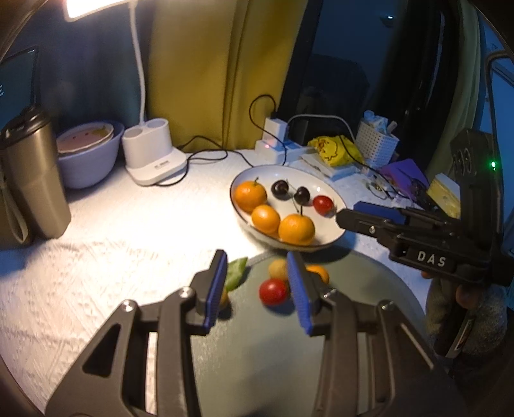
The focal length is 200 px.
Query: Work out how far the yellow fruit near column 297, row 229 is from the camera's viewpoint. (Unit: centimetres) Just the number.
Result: 21.3
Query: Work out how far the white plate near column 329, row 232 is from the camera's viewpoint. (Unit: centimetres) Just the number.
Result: 26.0
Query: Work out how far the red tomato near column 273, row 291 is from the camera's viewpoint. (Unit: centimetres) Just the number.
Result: 16.7
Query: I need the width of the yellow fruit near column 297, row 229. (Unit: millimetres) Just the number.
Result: 43
